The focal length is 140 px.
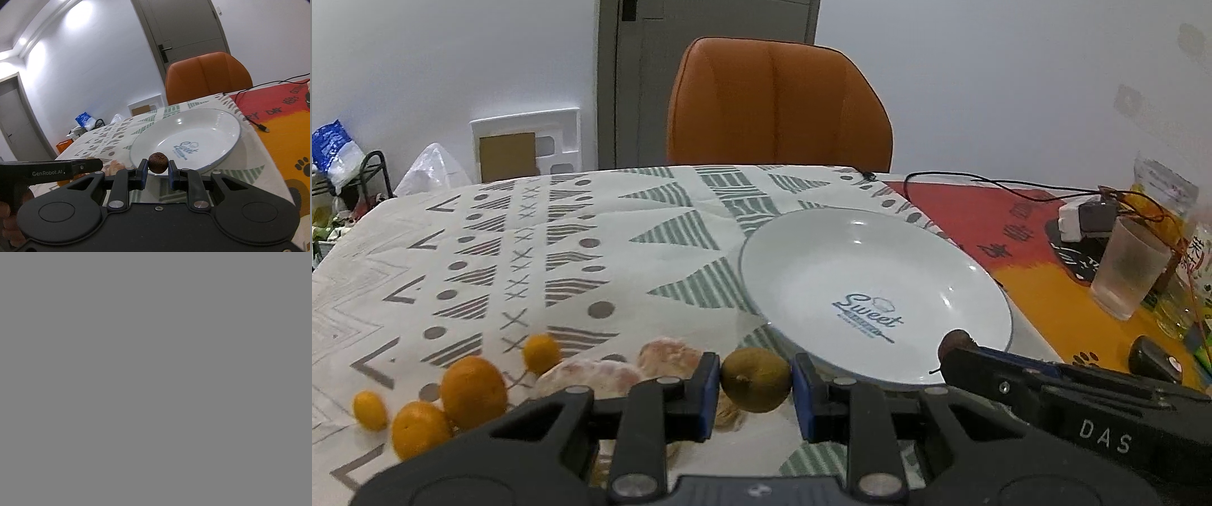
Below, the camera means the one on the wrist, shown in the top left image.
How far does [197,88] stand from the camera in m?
0.74

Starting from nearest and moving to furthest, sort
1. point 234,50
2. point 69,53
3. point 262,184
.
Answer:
point 262,184, point 234,50, point 69,53

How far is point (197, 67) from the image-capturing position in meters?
0.73

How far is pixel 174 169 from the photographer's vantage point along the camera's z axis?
0.10m

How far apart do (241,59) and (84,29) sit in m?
1.99

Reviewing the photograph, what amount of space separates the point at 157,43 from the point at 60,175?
67.49 inches

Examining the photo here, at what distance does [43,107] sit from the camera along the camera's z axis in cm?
206.9

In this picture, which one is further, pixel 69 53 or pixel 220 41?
pixel 69 53

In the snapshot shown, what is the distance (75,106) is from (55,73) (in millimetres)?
697

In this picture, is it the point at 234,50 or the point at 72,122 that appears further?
the point at 72,122

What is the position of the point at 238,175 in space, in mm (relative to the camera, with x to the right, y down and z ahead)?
(113, 67, 177)

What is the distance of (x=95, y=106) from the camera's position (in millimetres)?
1934

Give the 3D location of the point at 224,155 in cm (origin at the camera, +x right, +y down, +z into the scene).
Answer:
(8.3, 3.6, 17.0)

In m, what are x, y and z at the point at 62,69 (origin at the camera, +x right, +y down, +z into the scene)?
(-1.481, -0.900, 1.723)

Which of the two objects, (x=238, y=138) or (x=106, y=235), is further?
(x=238, y=138)

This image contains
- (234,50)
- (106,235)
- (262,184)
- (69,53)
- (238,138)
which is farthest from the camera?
(69,53)

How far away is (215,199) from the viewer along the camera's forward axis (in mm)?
73

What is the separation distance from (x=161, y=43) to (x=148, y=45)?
160 mm

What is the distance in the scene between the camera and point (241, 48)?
1099mm

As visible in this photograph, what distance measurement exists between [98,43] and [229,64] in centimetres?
163.8

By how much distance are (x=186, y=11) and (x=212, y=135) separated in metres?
1.69

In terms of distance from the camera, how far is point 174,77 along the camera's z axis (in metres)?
0.72

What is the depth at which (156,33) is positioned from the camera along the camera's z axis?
142.6 centimetres
